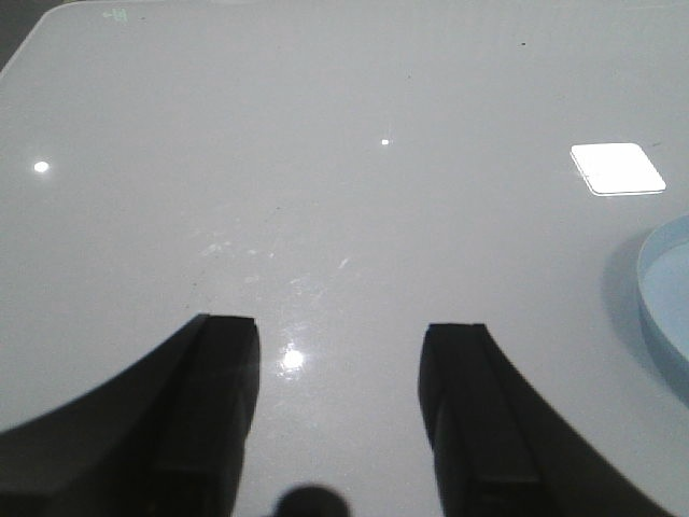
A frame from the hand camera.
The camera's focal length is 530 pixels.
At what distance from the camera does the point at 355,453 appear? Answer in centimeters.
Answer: 30.9 cm.
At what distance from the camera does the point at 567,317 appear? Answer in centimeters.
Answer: 37.4 cm.
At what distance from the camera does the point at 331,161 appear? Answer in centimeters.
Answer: 50.3 cm.
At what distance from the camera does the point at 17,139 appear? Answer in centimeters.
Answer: 53.2 cm.
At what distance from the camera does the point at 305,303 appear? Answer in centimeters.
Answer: 38.4 cm.
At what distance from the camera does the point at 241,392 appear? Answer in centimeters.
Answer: 9.4 cm.
